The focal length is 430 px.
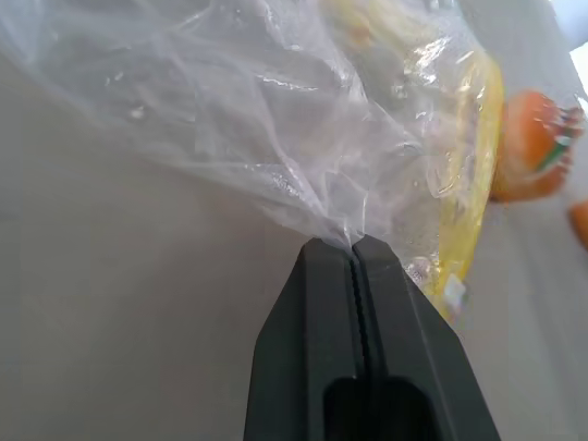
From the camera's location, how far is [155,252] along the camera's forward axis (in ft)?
0.299

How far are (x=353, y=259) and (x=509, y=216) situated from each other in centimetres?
18.5

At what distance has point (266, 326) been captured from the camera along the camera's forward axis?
70 mm

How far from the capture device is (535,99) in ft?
0.656

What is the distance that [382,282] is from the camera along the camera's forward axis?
0.073m

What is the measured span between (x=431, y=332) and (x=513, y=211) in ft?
0.669

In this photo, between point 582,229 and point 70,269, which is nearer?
point 70,269

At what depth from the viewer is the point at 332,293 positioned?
7.0 centimetres

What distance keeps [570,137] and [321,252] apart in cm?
18.2

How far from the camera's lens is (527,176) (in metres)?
0.200

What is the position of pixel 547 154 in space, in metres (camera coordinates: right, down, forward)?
(0.116, -0.031, 0.196)

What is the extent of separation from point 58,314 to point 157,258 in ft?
0.068

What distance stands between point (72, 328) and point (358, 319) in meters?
0.051

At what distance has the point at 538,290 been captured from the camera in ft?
0.737

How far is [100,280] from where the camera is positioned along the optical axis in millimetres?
84

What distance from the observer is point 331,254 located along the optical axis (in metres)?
0.081

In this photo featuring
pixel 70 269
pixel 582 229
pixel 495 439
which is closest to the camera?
pixel 495 439

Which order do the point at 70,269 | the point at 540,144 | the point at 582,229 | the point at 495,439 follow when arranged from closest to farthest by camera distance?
the point at 495,439 < the point at 70,269 < the point at 540,144 < the point at 582,229

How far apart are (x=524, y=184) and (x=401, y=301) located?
0.538 ft

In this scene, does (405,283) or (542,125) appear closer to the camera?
(405,283)

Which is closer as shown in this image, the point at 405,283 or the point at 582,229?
the point at 405,283

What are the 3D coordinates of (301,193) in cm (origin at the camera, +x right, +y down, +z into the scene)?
(0.2, -0.6, 9.1)

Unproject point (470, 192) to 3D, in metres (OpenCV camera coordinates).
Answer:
(0.067, -0.011, 0.162)
